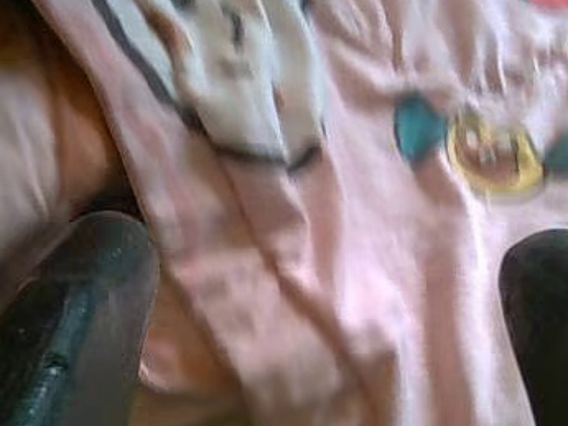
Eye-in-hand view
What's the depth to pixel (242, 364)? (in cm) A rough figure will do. 31 cm.
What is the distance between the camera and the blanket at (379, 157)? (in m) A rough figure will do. 0.42 m.
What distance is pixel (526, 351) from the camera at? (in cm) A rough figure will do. 10 cm.
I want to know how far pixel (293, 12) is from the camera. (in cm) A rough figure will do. 42 cm.
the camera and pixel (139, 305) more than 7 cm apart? Yes.
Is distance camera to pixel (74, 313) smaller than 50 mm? No.
